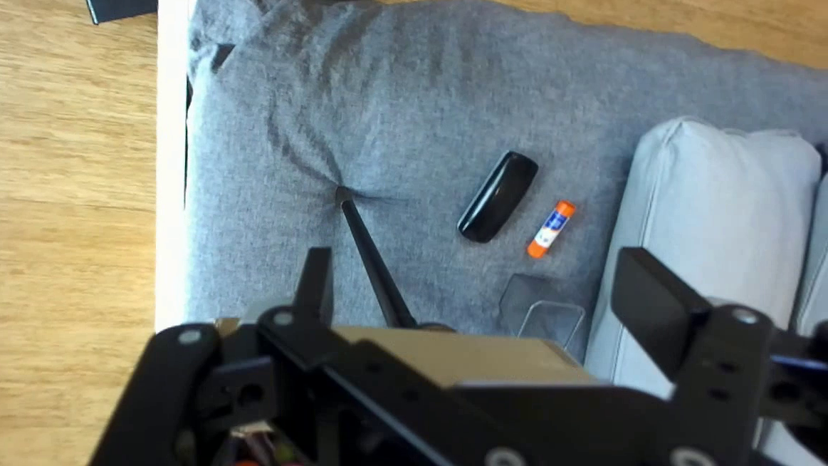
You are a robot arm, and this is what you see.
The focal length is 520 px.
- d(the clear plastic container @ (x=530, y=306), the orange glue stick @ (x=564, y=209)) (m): 0.171
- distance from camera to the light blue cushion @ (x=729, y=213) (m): 0.758
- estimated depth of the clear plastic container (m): 0.879
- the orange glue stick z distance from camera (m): 0.863
